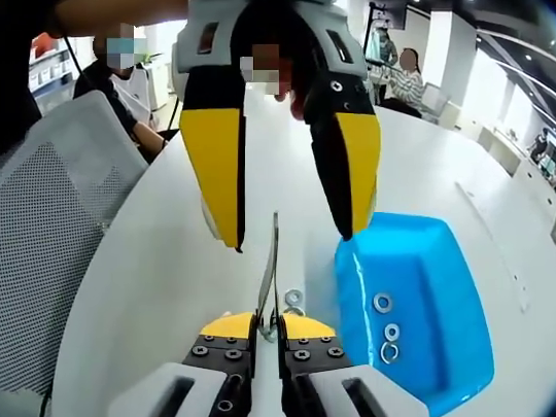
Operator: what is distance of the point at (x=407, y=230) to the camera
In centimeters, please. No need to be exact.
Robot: Roughly 18 cm.
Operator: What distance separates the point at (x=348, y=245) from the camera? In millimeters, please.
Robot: It's roughly 154 mm from the lens.
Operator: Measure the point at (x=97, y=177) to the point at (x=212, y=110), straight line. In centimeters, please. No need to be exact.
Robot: 26 cm or so.
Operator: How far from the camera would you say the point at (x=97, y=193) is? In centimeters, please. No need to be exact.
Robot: 21 cm or so.
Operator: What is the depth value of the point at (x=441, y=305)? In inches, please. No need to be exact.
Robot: It's roughly 6 in from the lens.
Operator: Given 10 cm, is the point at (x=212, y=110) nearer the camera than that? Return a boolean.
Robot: True
